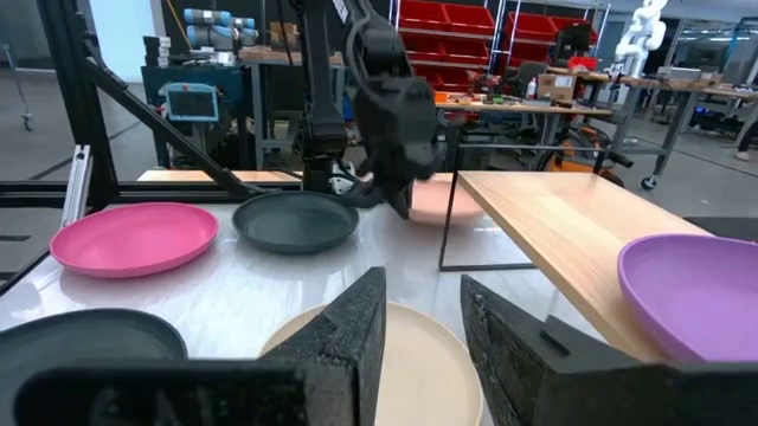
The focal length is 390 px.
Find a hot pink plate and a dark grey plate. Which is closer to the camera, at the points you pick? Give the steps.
Hot pink plate: at (135, 240), depth ≈ 52.9 cm
Dark grey plate: at (299, 223), depth ≈ 61.2 cm
Comparison: 52.9 < 61.2
Closer to the camera: hot pink plate
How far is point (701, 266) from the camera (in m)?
0.277
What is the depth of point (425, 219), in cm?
63.4
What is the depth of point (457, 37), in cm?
376.4
